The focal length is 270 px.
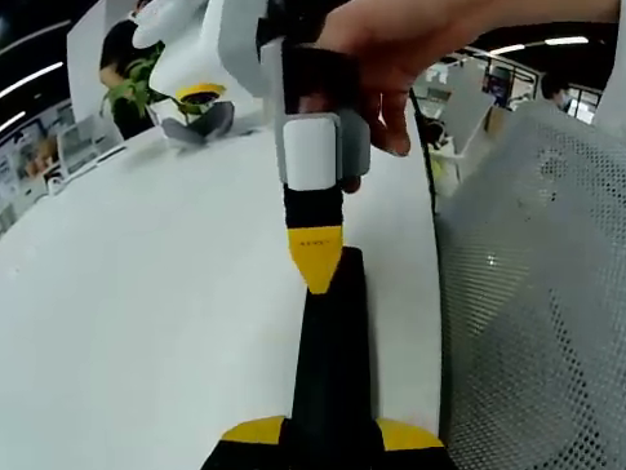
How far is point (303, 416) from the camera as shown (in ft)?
0.326

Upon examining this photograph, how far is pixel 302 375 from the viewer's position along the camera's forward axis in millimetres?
121

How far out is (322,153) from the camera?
0.335 feet

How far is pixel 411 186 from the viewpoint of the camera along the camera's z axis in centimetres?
32.1

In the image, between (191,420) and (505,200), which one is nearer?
(191,420)

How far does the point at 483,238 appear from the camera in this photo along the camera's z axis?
18.2 centimetres

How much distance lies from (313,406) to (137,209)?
0.349 meters

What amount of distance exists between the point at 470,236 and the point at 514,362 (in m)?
0.114

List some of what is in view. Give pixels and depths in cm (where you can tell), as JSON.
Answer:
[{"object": "potted plant", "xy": [151, 96], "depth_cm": 49.4}, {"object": "long black remote", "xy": [331, 364], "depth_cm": 12.1}, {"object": "white desk", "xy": [101, 338]}]

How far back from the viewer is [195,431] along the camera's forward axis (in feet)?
0.348

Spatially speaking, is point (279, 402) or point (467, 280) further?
point (467, 280)

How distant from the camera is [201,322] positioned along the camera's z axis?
0.552 feet

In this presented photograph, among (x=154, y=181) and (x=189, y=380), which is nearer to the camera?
(x=189, y=380)

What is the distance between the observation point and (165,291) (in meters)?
0.194

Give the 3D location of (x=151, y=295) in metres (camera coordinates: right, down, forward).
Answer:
(-0.133, 0.043, 0.191)

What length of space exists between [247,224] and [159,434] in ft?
0.655

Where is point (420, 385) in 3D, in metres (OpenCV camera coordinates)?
(0.057, 0.079, 0.121)

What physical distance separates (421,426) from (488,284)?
10.8cm
